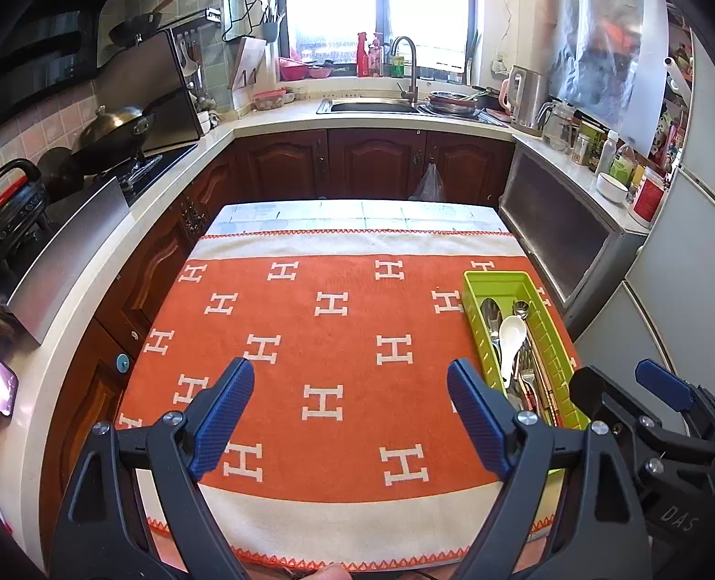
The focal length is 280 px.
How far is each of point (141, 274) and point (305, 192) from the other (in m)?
0.727

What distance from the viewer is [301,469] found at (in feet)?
0.816

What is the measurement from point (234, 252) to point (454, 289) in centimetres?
39.0

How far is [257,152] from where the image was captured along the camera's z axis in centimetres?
90.9

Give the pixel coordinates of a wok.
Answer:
[116, 130]

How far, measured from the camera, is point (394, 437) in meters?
0.277

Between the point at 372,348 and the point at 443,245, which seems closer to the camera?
the point at 372,348

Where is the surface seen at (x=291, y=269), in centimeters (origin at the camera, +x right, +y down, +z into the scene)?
(-10.9, -3.4, 45.5)

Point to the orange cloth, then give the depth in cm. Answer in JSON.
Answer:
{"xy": [336, 359], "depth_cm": 34.5}

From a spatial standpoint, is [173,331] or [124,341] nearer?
[173,331]

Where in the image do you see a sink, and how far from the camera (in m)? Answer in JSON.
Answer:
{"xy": [373, 105], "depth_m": 1.072}

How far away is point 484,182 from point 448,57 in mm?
872

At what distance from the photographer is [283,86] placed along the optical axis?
3.730 ft

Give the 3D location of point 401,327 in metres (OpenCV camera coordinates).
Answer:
(0.060, 0.052, 0.379)

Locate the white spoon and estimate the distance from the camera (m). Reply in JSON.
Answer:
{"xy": [513, 340], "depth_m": 0.335}

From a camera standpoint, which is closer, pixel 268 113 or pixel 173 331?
pixel 173 331

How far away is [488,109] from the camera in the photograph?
43.77 inches

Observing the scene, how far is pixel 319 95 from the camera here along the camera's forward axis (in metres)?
1.196

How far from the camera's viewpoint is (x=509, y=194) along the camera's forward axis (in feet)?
3.245

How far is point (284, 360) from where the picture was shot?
341 mm

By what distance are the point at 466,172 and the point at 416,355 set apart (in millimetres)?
939
